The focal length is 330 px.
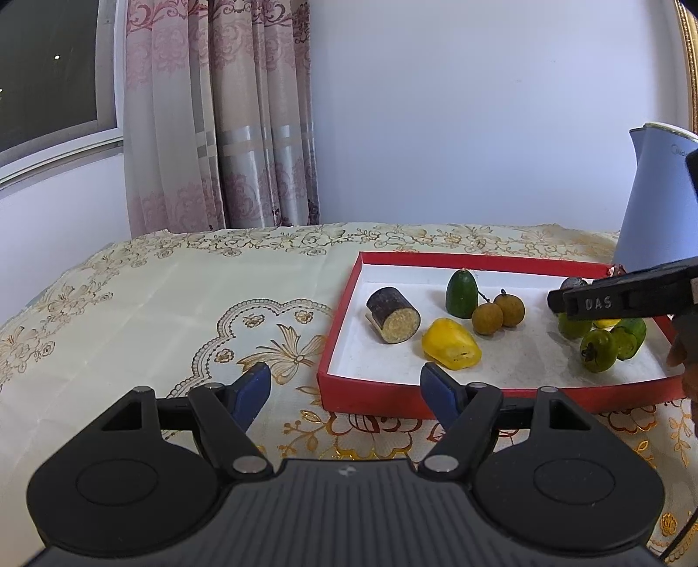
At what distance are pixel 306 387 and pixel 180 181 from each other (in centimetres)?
66.5

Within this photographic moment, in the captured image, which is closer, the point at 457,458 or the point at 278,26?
the point at 457,458

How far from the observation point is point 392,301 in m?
0.251

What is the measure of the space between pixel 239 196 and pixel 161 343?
24.12 inches

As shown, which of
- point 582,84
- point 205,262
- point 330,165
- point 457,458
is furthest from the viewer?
point 330,165

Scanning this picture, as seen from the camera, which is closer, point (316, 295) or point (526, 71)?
point (316, 295)

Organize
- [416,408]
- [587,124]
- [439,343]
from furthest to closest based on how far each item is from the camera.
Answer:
[587,124] > [439,343] > [416,408]

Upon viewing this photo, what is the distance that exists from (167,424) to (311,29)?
1311 millimetres

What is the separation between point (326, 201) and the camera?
124.8cm

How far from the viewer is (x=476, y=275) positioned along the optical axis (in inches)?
12.85

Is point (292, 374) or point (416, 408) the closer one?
point (416, 408)

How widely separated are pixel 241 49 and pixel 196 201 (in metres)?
0.407

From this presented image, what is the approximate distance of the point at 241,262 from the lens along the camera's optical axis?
1.338ft

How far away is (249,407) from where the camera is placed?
10.9 cm

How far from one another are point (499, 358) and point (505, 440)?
0.083m

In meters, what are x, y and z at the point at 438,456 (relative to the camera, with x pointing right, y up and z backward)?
(0.020, -0.036, -0.062)

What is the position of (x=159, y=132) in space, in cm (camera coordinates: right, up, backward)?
(-43.8, 36.6, -60.4)

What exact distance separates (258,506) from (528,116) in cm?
108.3

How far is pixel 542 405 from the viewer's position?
0.080 meters

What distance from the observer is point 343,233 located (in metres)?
0.477

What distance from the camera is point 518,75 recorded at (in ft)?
2.362

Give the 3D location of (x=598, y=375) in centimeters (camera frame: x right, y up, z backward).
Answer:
(20.2, -6.9, -19.8)

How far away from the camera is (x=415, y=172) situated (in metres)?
1.047
